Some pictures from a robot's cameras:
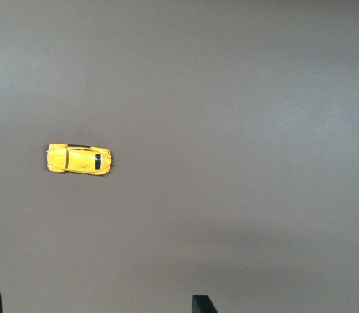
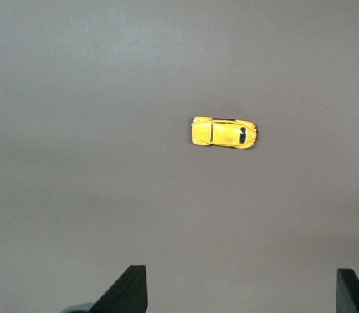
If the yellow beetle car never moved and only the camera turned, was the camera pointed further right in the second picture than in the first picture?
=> no
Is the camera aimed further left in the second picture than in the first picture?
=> yes
